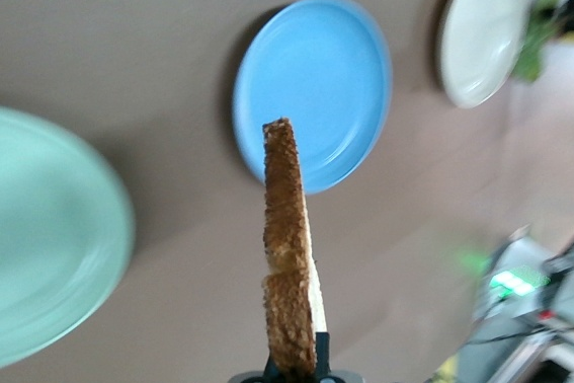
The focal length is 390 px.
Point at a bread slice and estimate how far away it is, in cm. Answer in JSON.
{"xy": [294, 294], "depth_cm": 11.6}
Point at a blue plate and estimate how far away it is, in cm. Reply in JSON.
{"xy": [316, 68], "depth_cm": 42.1}
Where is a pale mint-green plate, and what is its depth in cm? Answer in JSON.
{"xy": [66, 210], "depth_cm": 31.1}
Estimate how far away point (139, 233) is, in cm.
36.4
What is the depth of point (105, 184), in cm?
31.6
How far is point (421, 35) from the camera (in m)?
0.516
